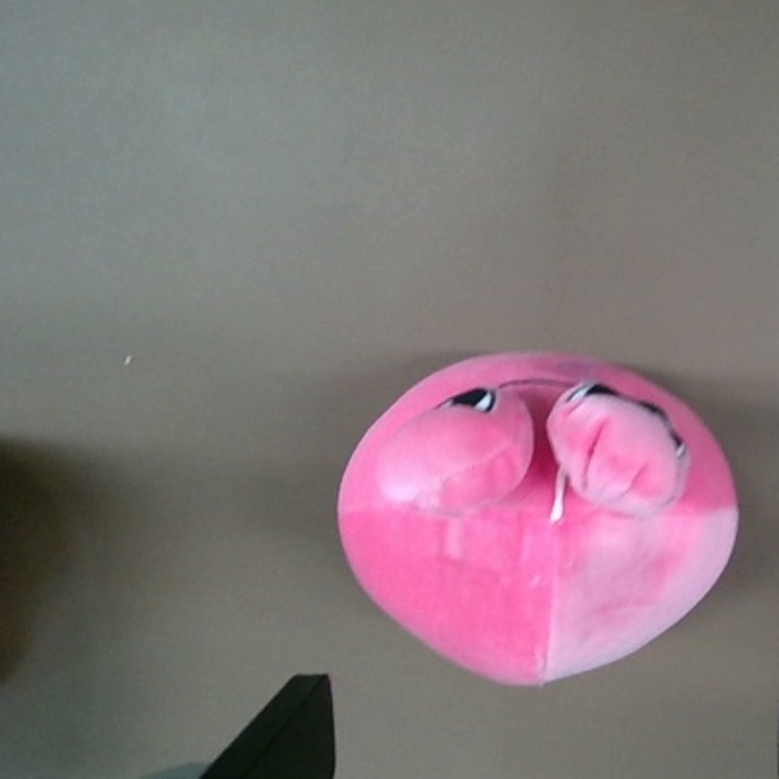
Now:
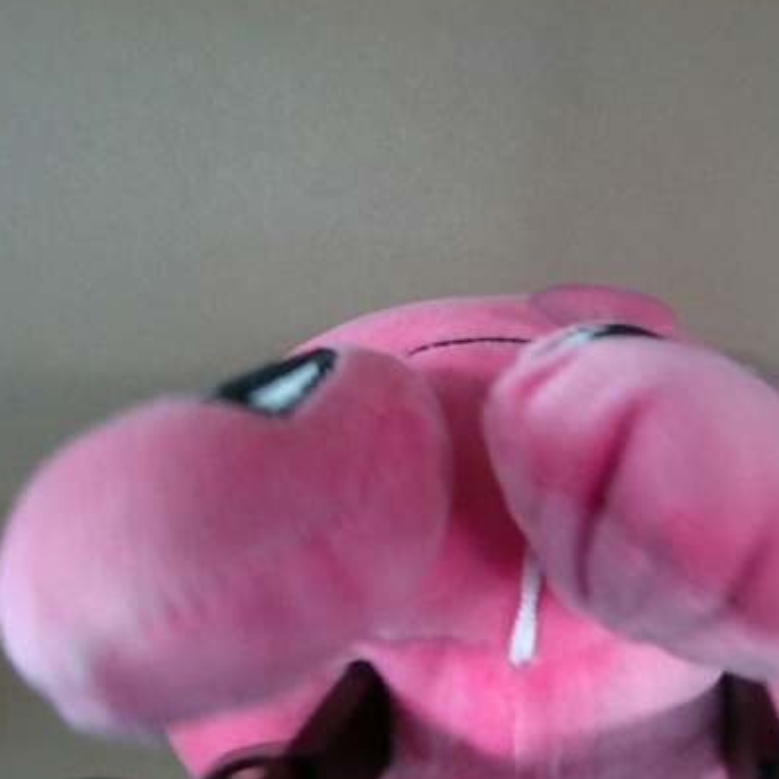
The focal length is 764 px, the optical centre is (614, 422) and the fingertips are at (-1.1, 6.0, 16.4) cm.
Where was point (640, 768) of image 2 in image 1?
[606, 573]
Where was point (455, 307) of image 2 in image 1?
[516, 360]
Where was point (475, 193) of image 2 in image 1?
[509, 273]
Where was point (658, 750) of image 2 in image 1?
[613, 566]
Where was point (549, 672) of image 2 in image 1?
[568, 525]
